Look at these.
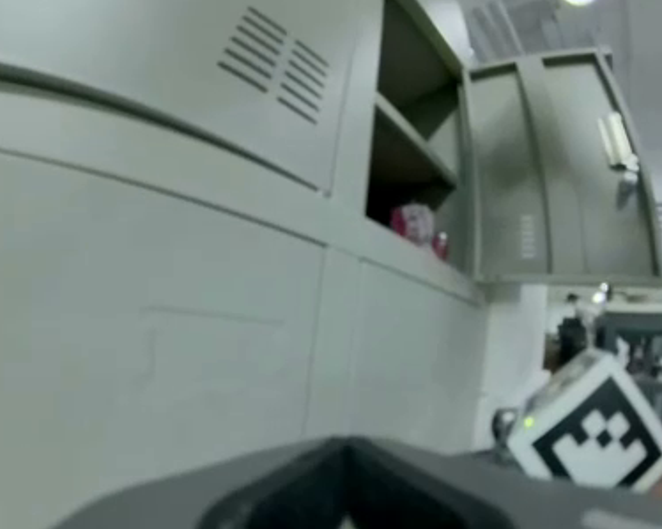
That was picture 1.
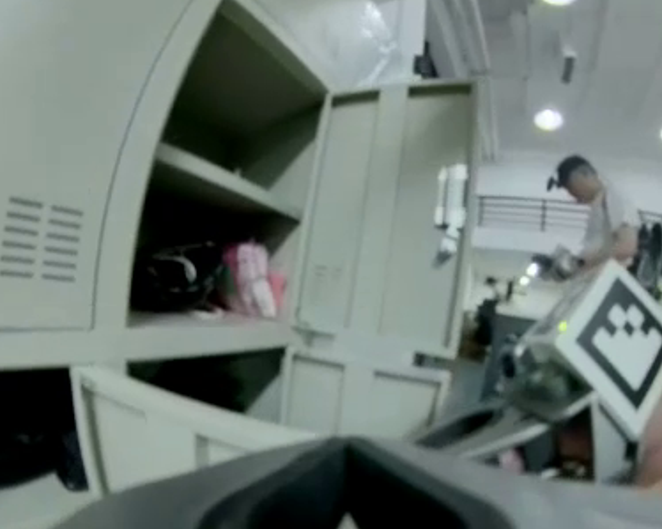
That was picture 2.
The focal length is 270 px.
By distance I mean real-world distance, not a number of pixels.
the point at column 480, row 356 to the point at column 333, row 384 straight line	4586 millimetres
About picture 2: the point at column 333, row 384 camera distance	398 millimetres
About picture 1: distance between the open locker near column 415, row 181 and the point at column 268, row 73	383 millimetres
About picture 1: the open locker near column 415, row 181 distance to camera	469 millimetres
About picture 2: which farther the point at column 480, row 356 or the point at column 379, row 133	The point at column 480, row 356
